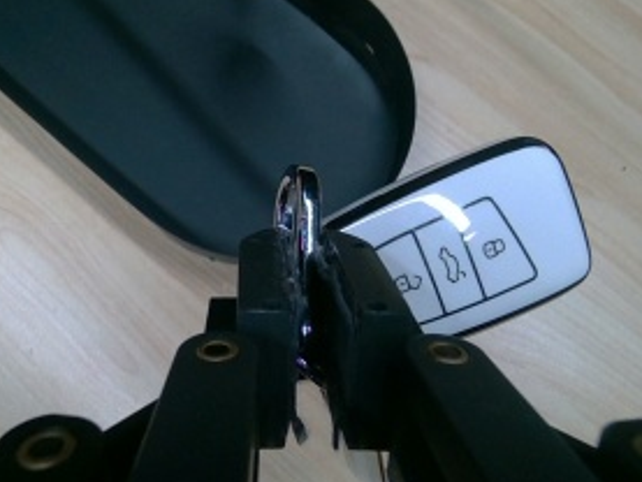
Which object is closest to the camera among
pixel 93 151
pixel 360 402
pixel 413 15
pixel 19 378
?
pixel 360 402

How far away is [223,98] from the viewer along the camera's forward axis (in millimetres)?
271

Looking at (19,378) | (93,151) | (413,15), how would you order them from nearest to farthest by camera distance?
(19,378) < (93,151) < (413,15)

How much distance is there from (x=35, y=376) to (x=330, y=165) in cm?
18.6

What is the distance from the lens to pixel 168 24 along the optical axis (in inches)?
10.76

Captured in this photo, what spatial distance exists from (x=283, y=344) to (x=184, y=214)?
0.193 metres

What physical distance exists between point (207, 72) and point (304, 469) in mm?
212

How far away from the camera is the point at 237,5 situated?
0.916 feet

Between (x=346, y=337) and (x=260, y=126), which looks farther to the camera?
(x=260, y=126)

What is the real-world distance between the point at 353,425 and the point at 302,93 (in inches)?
8.83

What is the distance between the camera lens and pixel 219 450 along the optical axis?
0.054m

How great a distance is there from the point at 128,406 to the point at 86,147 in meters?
0.137

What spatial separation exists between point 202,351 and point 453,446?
3.5 cm

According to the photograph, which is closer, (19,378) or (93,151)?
(19,378)

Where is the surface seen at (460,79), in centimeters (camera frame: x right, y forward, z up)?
(7.5, 28.9, 8.8)

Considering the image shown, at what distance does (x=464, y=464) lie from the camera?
0.186 feet

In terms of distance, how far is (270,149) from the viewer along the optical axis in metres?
0.269

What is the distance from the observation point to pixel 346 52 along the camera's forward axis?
0.283 metres

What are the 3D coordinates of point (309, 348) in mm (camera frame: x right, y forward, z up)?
(-2, 97, -21)

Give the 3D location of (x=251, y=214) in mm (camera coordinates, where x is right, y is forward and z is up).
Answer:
(-37, 263, 14)

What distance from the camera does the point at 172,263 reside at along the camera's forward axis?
0.254 metres

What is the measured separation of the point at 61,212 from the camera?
251 millimetres

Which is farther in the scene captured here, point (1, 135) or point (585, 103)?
point (585, 103)
